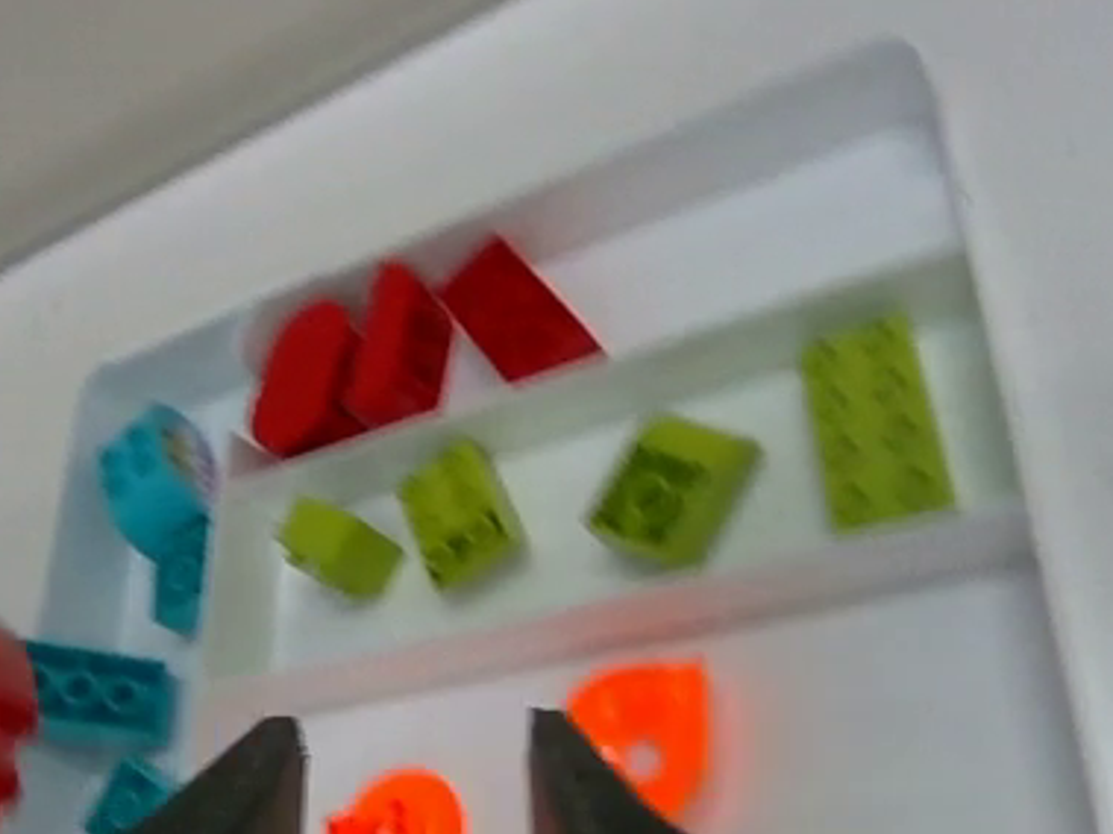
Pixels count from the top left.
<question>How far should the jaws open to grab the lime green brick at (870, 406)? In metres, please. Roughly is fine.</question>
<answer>0.03 m</answer>
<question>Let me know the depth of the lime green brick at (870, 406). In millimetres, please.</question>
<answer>316 mm</answer>
